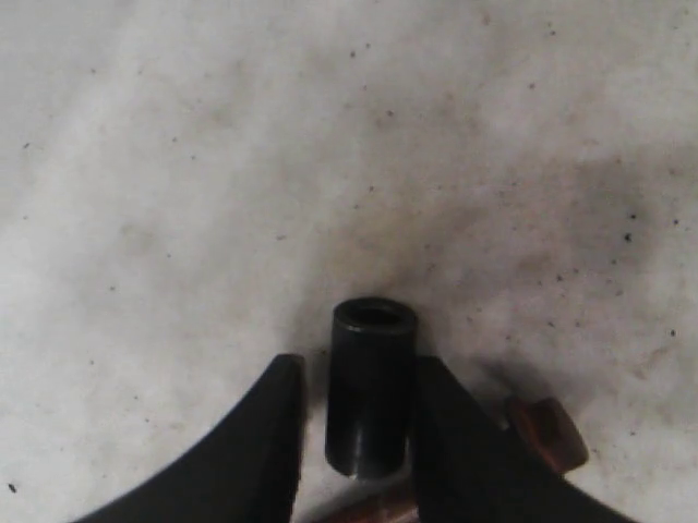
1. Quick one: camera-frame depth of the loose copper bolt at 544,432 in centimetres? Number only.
10.9
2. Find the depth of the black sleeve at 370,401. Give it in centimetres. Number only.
10.8
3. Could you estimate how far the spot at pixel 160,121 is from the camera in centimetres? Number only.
11.5
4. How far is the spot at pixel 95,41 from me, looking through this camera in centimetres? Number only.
11.3
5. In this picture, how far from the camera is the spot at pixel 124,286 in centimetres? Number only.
12.6
